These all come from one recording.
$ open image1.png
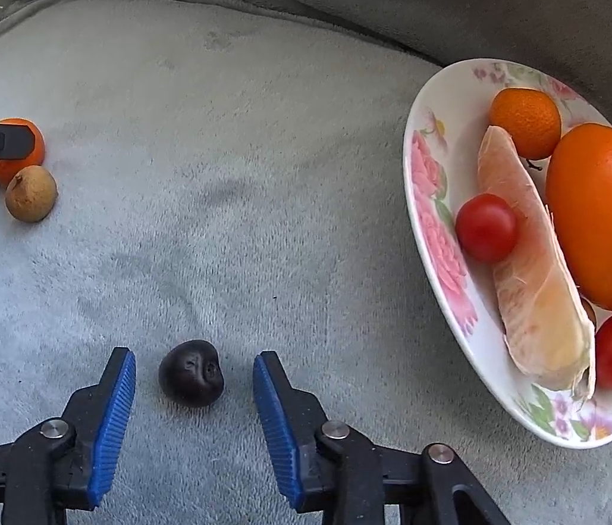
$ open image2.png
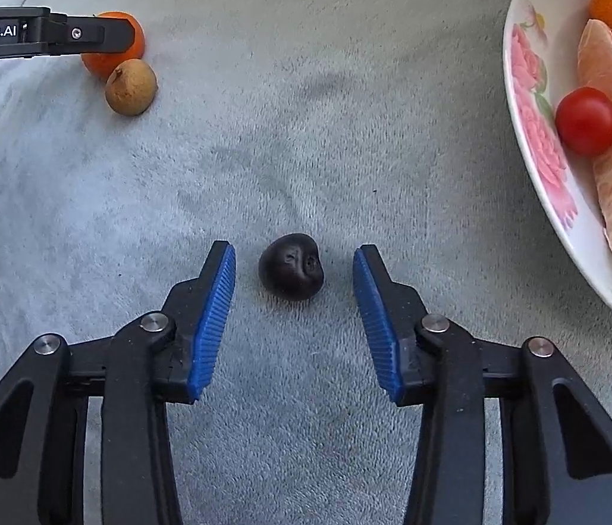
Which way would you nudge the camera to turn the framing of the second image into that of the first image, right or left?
Right.
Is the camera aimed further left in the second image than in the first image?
Yes.
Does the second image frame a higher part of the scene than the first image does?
No.
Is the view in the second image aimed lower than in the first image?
Yes.
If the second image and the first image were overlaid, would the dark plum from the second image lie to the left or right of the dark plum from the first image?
Right.
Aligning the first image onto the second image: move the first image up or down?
Up.
